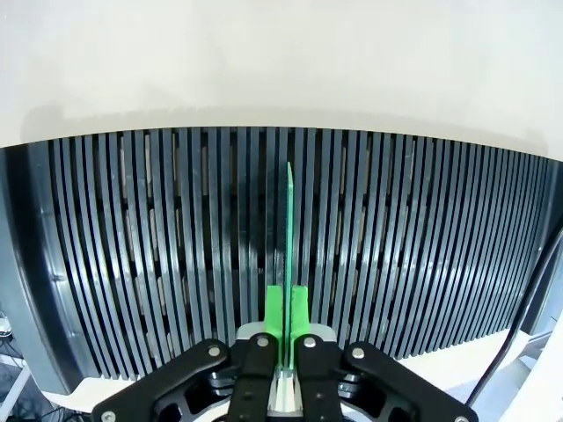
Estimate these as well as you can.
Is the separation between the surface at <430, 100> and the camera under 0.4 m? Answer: yes
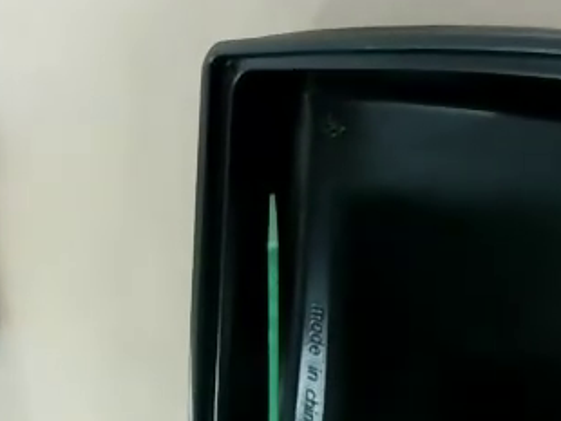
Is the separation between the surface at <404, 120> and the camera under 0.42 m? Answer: yes
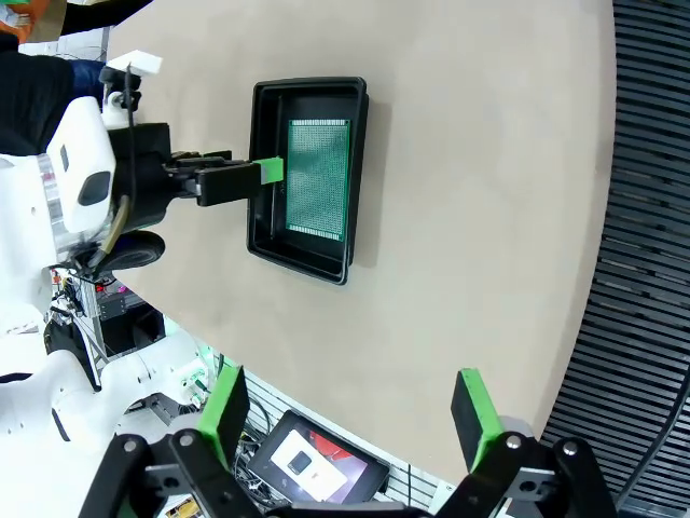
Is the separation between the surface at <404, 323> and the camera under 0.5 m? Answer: yes
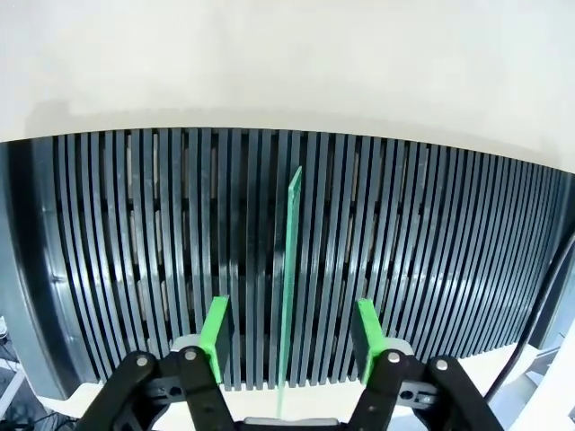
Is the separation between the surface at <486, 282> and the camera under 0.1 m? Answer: no
